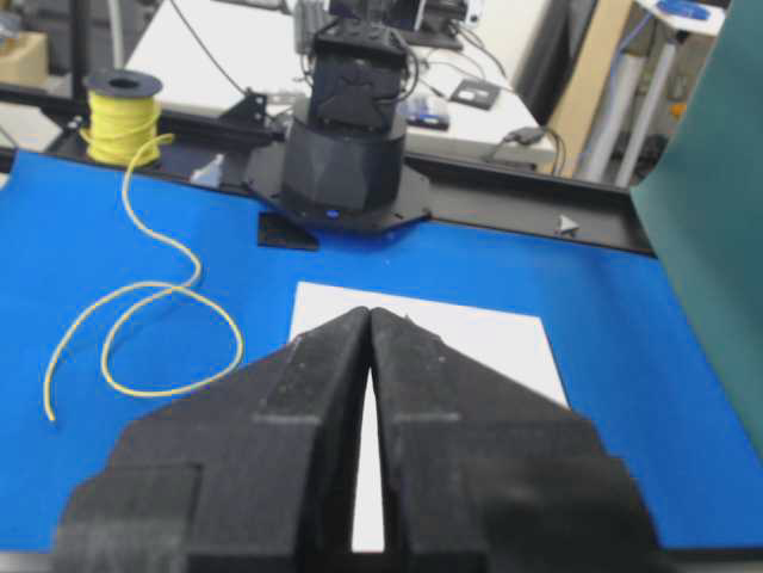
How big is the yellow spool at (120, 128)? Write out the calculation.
True size ≈ 10.5 cm
Edges: (120, 165), (122, 69)
Apparent size = √((122 − 120)² + (165 − 69)²) = 96 px
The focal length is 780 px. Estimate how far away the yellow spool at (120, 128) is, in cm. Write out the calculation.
Depth = focal length × true size ÷ apparent size = 780 × 10.5 ÷ 96 = 85.3 cm
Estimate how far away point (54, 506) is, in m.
0.44
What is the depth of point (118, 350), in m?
0.55
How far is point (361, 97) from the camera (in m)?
0.67
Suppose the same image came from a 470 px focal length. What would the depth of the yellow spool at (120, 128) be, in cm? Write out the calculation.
Depth = focal length × true size ÷ apparent size = 470 × 10.5 ÷ 96 = 51.4 cm
